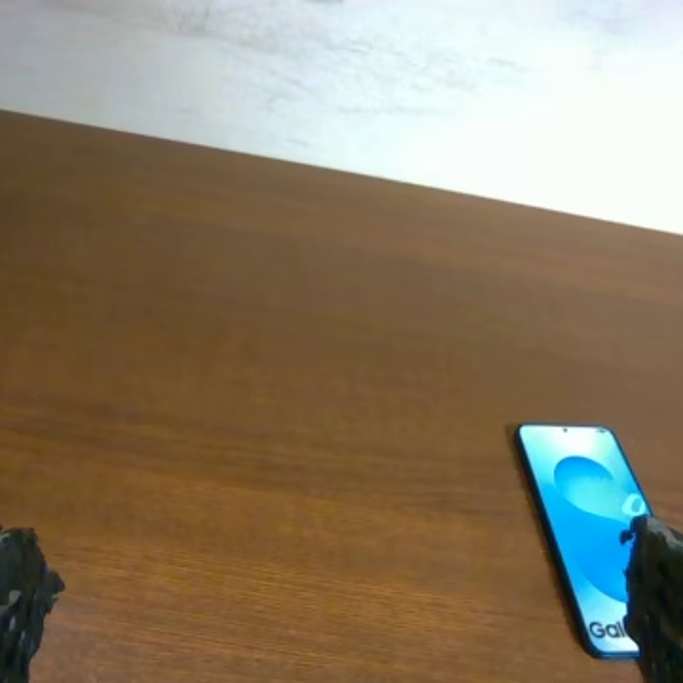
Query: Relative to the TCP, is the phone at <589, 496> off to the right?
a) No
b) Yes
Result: b
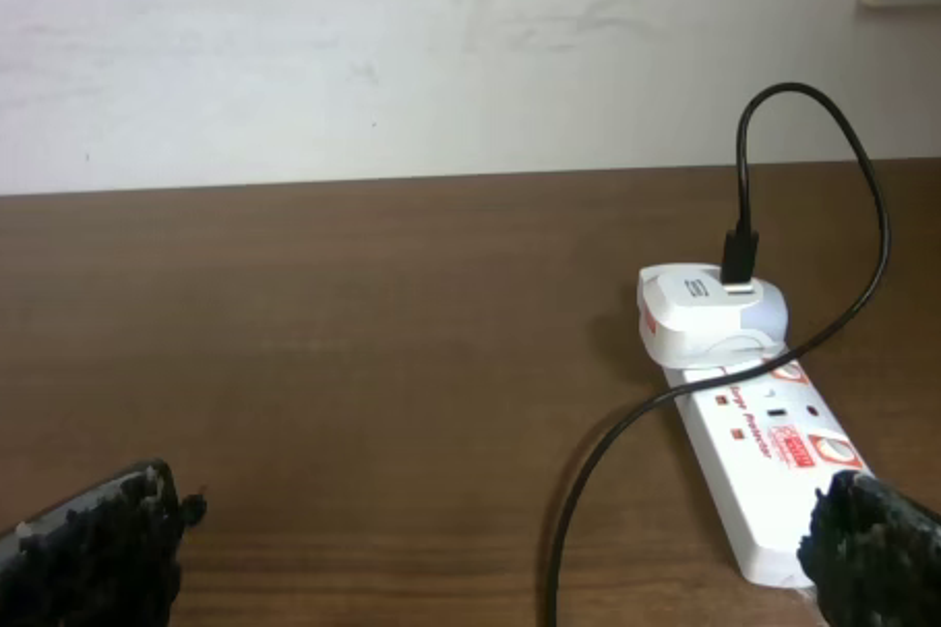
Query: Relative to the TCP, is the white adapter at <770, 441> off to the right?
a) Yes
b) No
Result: a
